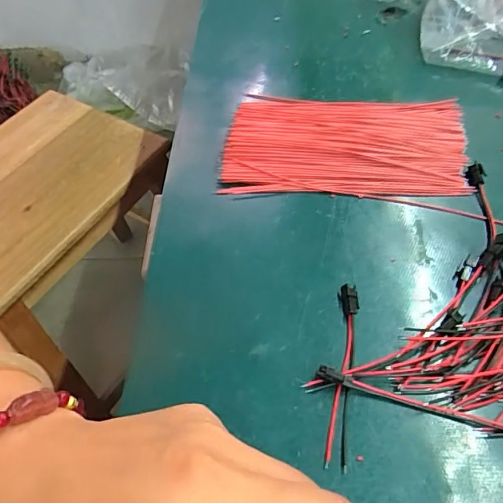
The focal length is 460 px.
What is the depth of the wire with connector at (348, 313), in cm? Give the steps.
Edges: (354, 286), (341, 469)
True span: about 10.1 cm
Span in the image = sqrt((354 - 341)^2 + (469 - 286)^2) = 183 px
Distance from the camera = focal length * true span / span in the image = 460 * 10.1 / 183 = 25.4 cm
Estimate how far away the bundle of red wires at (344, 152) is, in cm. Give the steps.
Edges: (224, 146), (466, 148)
True span: about 18.2 cm
Span in the image = sqrt((466 - 224)^2 + (148 - 146)^2) = 242 px
Distance from the camera = focal length * true span / span in the image = 460 * 18.2 / 242 = 34.6 cm
